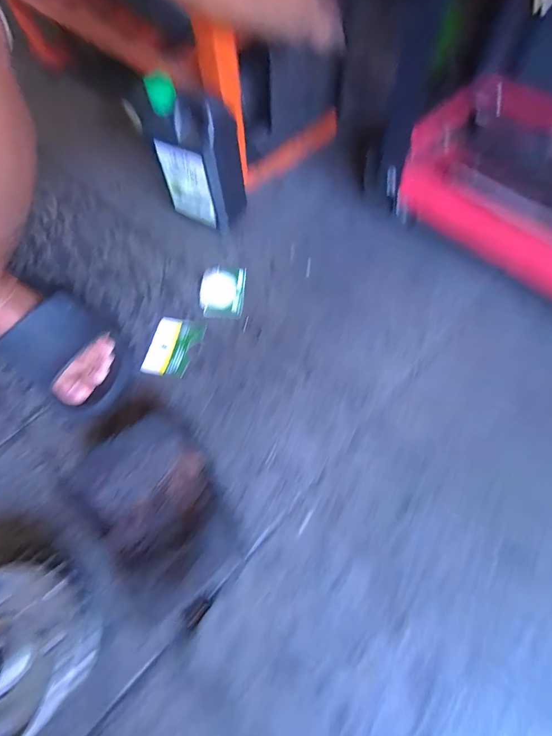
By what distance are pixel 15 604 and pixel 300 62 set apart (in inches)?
28.94

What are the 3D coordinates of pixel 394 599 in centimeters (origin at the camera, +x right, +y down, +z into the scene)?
(11.1, 21.7, 33.4)

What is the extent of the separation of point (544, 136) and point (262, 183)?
0.424 meters

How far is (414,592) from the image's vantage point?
1.103ft

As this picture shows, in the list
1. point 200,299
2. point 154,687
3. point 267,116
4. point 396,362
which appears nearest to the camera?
point 154,687

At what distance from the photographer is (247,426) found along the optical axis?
1.397 feet

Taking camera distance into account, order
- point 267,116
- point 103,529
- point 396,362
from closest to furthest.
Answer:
1. point 103,529
2. point 396,362
3. point 267,116

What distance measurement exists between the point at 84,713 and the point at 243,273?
0.501m

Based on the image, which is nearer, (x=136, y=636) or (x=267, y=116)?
(x=136, y=636)

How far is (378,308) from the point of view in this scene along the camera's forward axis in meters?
0.479

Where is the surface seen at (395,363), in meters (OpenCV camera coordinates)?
(0.152, -0.006, 0.454)

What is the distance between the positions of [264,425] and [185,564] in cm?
16.5

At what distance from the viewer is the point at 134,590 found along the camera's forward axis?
1.081 feet

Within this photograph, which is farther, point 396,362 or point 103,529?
point 396,362

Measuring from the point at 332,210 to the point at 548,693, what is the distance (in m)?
0.618

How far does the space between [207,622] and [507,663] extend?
0.272 m

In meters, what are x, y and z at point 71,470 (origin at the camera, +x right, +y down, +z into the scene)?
(-0.236, 0.119, 0.413)

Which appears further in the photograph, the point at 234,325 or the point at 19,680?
the point at 234,325

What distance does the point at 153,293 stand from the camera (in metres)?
0.522

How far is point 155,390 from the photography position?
1.481ft

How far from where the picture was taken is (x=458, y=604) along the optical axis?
33.4 centimetres

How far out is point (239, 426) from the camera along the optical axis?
425mm

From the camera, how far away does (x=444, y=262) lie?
1.536ft
